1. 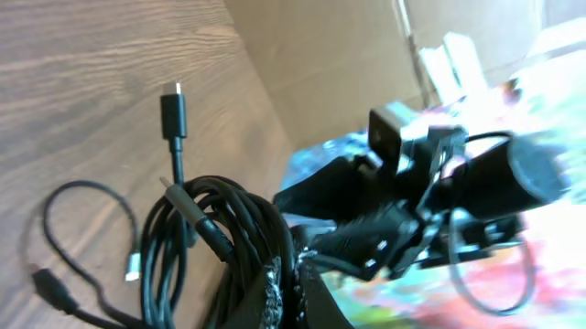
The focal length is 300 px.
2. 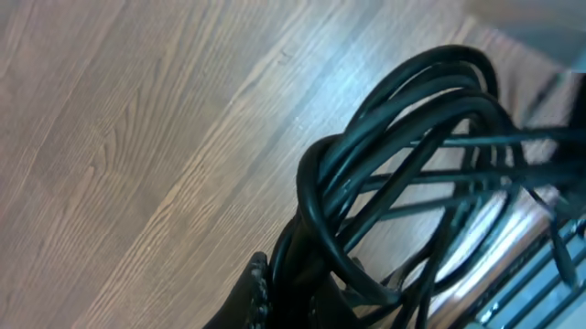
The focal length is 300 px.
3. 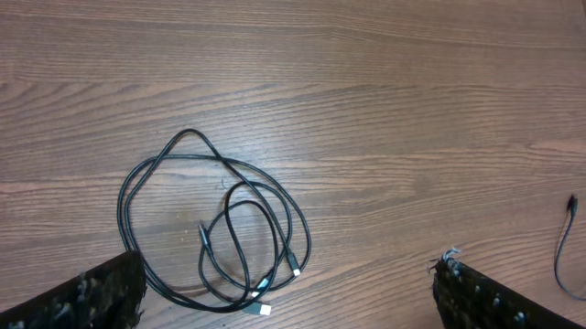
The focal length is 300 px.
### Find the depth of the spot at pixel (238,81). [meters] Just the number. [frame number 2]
0.376

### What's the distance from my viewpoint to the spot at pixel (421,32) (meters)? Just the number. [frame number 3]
0.547

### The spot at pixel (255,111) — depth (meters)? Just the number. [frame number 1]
0.801

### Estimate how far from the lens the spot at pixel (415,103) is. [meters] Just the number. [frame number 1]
0.902

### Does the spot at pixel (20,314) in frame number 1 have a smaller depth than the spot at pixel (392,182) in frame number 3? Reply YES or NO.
YES

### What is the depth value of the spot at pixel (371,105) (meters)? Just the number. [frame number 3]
0.495

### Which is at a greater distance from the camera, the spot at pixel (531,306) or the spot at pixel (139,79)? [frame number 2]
spot at pixel (139,79)

